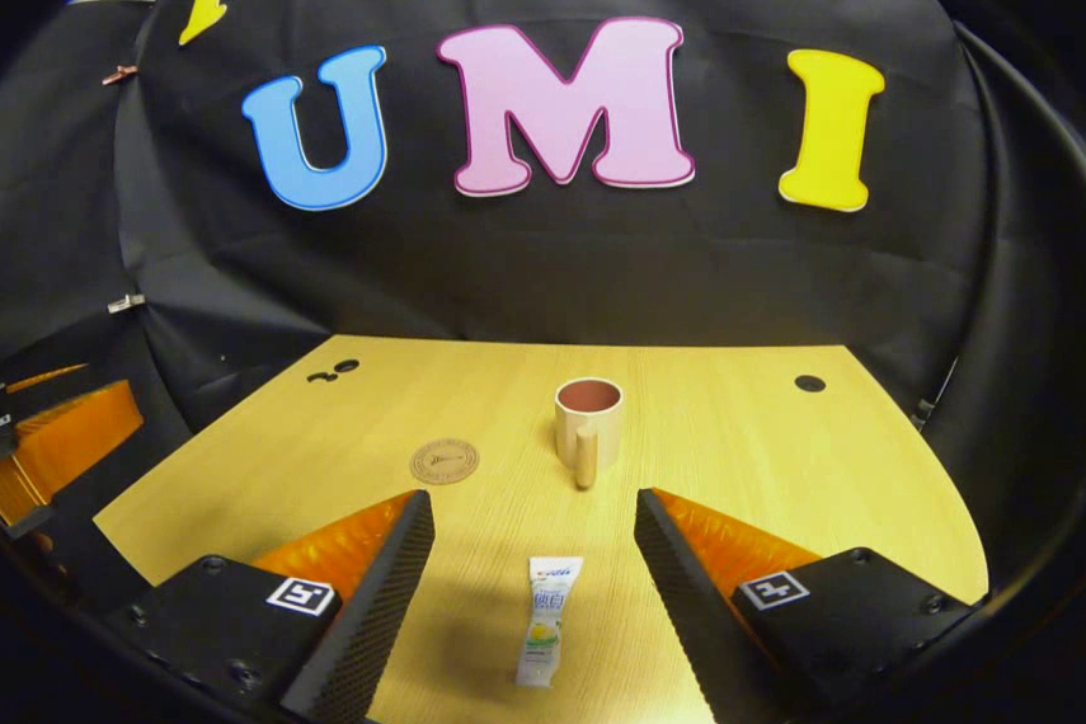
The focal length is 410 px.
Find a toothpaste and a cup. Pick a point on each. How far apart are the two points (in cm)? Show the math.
Toothpaste: pixel (549, 620), depth: about 25.2 cm
Cup: pixel (588, 421), depth: about 40.6 cm
Difference in the image plane: about 17.5 cm
Depth difference = 40.6 - 25.2 = 15.4 cm
Total distance = sqrt(difference in the image plane^2 + depth difference^2) = sqrt(17.5^2 + 15.4^2) = 23.3 cm
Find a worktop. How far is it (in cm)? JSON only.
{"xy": [793, 480], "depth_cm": 35.5}
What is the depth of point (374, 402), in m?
0.637
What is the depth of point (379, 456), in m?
0.497
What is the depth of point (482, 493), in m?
0.423
